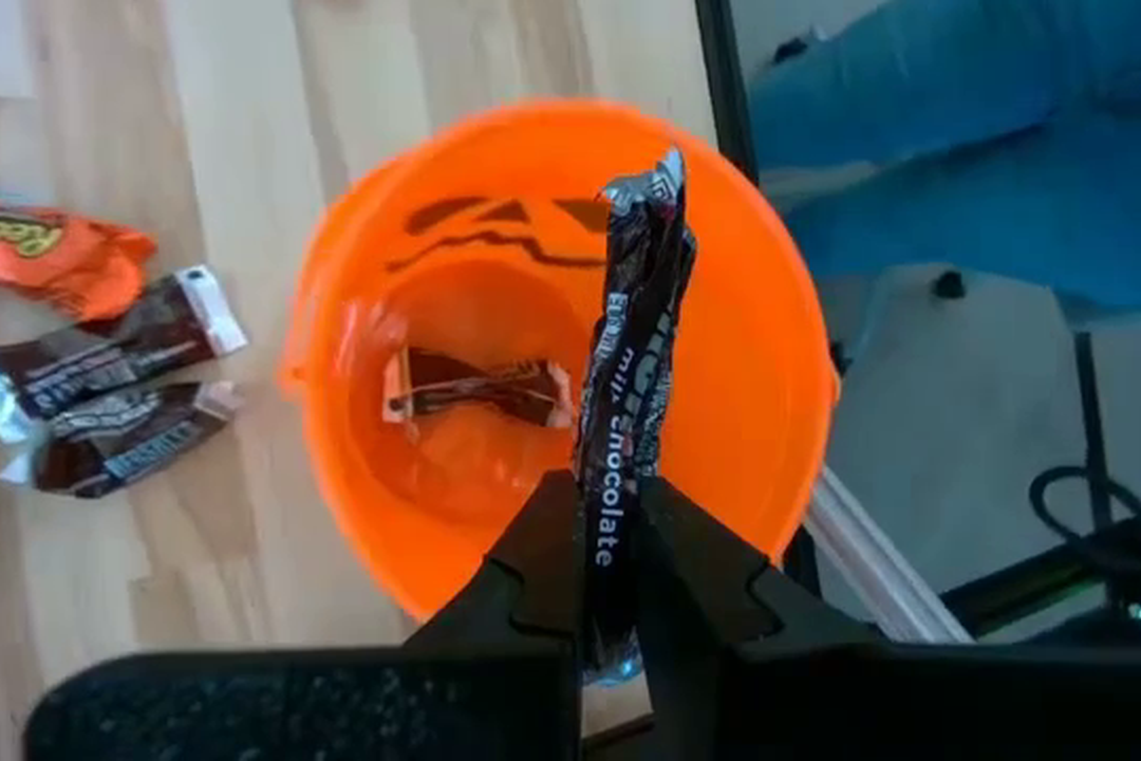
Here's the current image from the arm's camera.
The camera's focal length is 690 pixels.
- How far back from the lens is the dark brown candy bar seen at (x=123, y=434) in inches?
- Along the camera's viewing axis, the dark brown candy bar seen at (x=123, y=434) is 8.7 in out.
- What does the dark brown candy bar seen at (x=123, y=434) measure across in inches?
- The span of the dark brown candy bar seen at (x=123, y=434) from edge to edge is 1.2 in.
